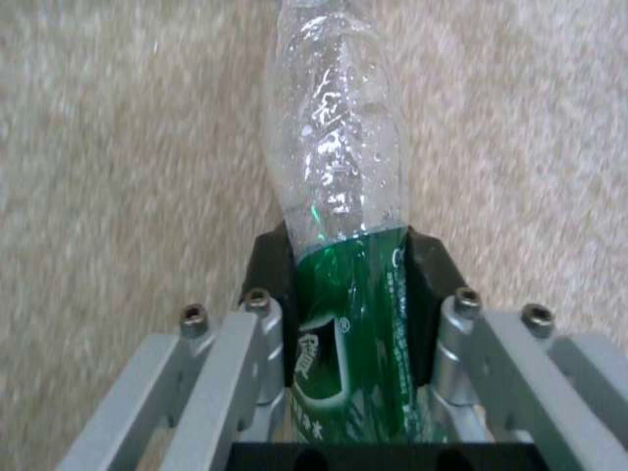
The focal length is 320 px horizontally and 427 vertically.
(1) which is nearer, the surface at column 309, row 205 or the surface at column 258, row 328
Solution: the surface at column 258, row 328
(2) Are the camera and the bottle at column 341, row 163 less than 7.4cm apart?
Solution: no
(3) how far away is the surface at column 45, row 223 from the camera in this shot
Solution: 11.4cm
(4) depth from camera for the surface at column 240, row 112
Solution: 14.1cm
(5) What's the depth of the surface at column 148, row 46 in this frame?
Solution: 13.2cm
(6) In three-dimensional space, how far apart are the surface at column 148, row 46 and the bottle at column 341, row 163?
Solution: 9.1cm
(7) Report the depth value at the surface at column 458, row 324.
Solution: 8.4cm
